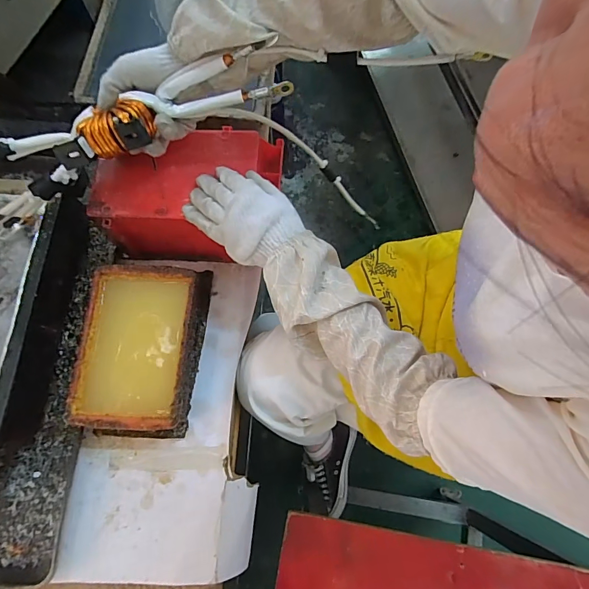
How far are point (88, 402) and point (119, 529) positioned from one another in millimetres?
164

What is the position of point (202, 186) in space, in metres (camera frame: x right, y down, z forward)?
(-0.112, -0.132, 0.466)

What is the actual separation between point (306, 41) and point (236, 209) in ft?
0.605

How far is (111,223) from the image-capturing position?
18.74 inches

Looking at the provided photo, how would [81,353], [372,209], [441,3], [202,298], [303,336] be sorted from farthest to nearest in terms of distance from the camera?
[372,209] → [202,298] → [81,353] → [303,336] → [441,3]

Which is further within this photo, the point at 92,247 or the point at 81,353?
the point at 92,247

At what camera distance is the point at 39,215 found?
1.633 ft

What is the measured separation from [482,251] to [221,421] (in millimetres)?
374

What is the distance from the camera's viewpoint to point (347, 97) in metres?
1.650

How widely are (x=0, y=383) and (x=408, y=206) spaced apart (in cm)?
140.2

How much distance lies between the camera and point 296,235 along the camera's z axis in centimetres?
40.6

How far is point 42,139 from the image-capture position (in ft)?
1.400

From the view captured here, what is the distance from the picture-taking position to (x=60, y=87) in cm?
66.7

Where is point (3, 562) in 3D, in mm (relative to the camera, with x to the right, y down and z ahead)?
(-347, 319, 445)

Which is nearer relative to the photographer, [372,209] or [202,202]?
[202,202]

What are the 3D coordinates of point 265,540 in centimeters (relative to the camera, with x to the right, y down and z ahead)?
(-8.2, 70.6, 106.1)

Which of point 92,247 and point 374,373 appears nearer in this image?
point 374,373

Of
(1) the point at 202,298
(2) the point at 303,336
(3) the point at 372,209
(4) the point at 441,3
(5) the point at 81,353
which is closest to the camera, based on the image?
(4) the point at 441,3

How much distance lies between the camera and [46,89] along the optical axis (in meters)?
0.651

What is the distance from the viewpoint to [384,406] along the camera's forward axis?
338 mm

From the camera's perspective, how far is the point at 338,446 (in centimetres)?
78.4

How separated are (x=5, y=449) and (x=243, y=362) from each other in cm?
31.9

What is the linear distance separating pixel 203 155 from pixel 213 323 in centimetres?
22.8
